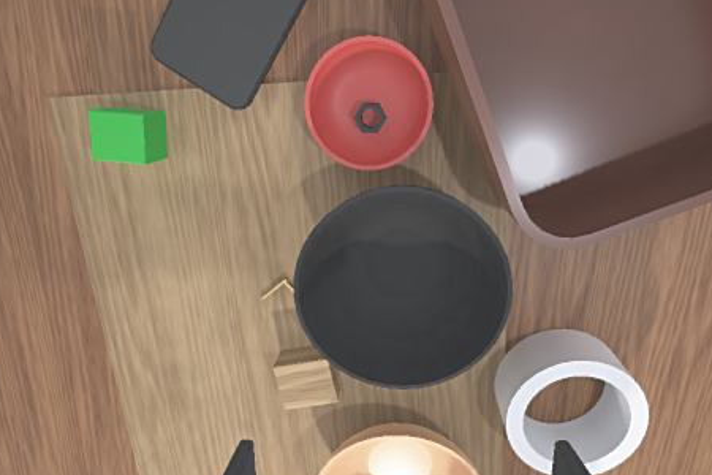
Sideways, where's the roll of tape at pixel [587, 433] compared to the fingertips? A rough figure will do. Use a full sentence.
I need to move sideways to line up with the roll of tape at pixel [587, 433], and the move is 16 centimetres right.

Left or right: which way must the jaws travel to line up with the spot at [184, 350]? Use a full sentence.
From the hand's current position, the spot at [184, 350] is to the left.

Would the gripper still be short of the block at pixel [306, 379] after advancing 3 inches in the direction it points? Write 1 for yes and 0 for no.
1

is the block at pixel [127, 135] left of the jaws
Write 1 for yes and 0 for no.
1

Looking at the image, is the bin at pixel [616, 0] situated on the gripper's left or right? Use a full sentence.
To center on the bin at pixel [616, 0], the arm must translate right.

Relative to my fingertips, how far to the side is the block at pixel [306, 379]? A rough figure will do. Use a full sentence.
Compared with the fingertips, the block at pixel [306, 379] sits off to the side by 6 centimetres left.

